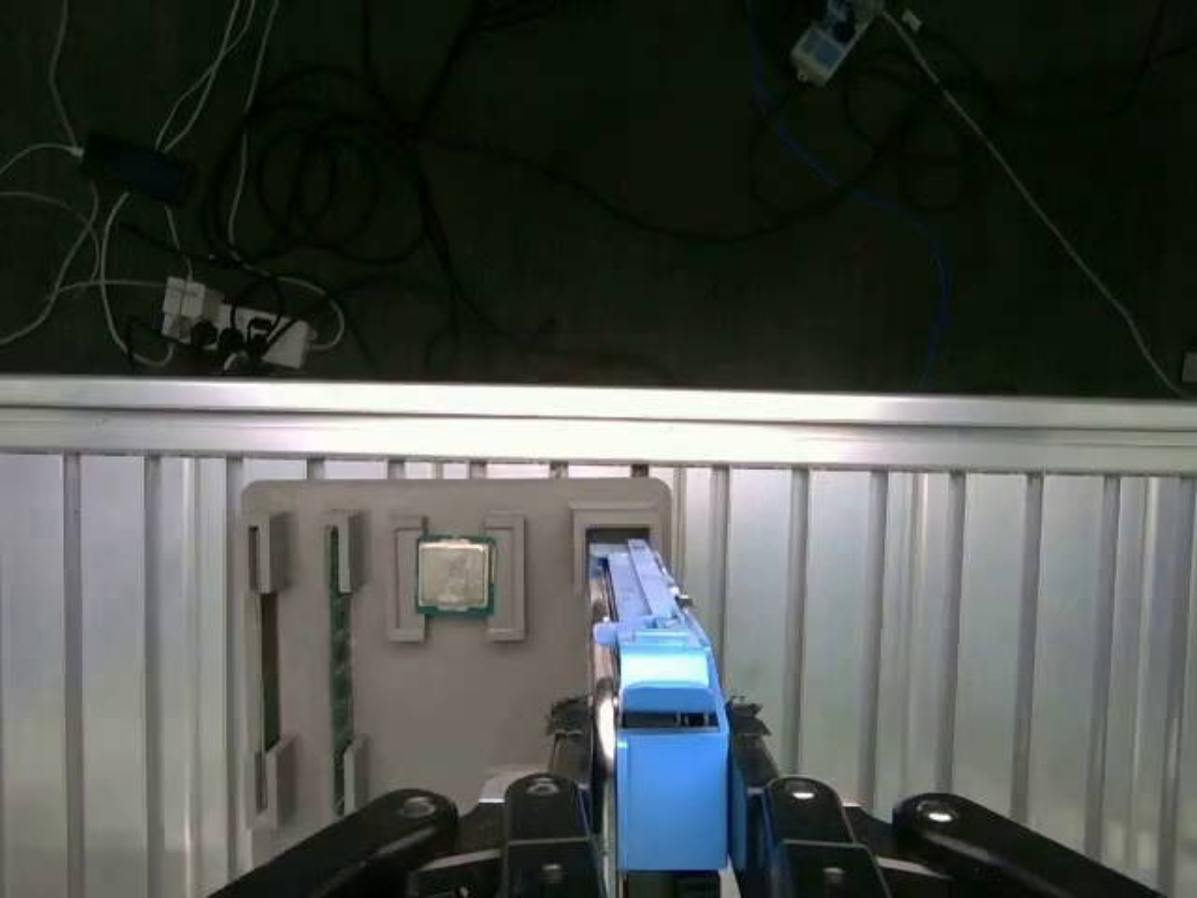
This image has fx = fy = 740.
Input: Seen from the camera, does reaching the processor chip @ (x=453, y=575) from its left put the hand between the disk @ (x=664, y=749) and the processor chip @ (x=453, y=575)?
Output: no
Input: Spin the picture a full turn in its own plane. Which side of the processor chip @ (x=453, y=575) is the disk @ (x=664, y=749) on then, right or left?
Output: right
